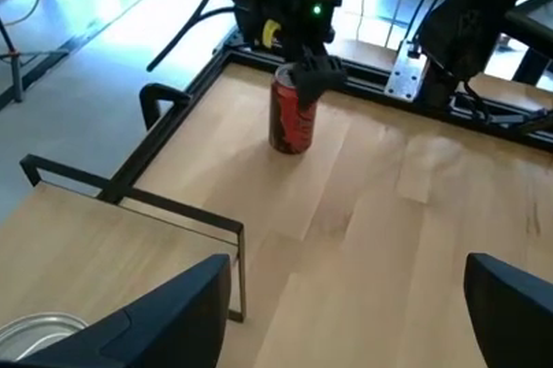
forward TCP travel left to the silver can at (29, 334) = 61 mm.
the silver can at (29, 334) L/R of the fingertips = Left.
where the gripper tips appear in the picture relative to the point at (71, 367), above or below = Above.
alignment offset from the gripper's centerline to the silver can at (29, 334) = Left: 128 mm, then down: 66 mm.
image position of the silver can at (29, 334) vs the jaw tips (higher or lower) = Lower.
